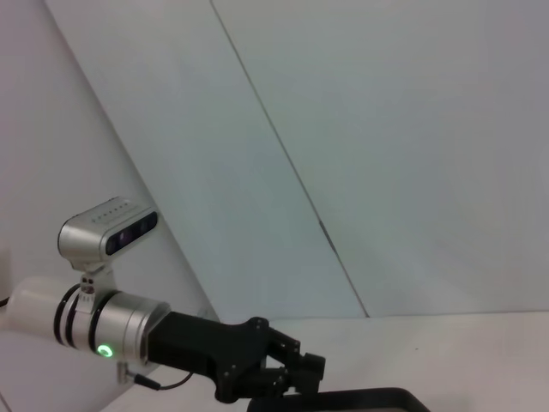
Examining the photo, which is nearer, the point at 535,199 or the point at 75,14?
the point at 535,199

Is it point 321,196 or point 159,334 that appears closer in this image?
point 159,334

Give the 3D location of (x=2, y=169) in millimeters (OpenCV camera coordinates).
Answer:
(-478, -65, 902)

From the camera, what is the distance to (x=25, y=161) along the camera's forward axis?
0.924 meters

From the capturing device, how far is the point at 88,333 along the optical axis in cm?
44.7

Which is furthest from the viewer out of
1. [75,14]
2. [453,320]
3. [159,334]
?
[75,14]

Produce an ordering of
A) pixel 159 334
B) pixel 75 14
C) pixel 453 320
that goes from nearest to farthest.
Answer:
pixel 159 334 → pixel 453 320 → pixel 75 14

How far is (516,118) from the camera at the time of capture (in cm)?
50.2

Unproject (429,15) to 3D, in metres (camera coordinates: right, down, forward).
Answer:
(0.145, -0.187, 0.511)

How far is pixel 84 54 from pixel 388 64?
1.963 feet

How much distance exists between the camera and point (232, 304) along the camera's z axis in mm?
954

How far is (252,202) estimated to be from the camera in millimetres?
793

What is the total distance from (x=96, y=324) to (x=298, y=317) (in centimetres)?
45.2

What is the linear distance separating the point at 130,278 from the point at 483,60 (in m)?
0.739

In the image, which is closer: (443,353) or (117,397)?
(443,353)

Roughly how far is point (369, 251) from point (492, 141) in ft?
0.743

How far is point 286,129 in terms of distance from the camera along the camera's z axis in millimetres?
688

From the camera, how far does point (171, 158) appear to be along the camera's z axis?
0.877 meters

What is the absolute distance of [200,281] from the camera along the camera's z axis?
1.002m

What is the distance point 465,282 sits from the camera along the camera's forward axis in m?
0.616

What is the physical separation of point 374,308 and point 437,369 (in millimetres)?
171

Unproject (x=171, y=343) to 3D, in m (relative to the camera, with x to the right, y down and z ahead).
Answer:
(-0.092, 0.115, 0.441)

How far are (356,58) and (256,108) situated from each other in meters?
0.176
